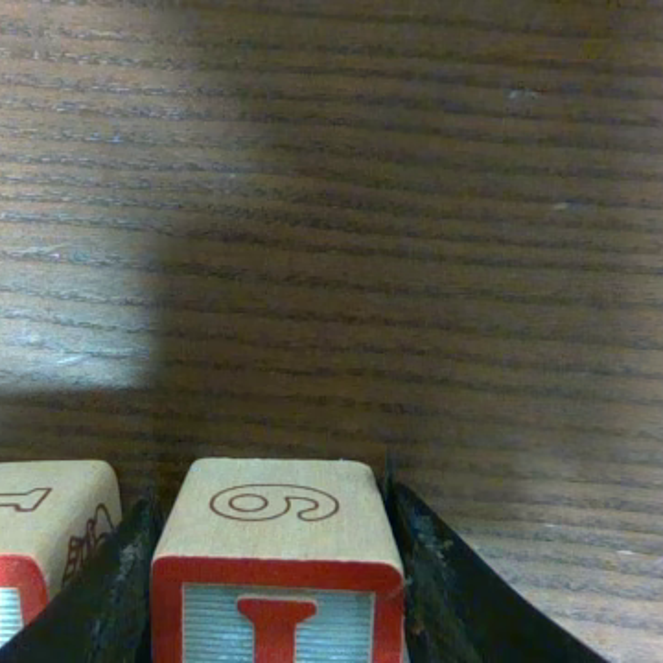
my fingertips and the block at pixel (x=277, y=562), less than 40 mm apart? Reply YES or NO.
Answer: YES.
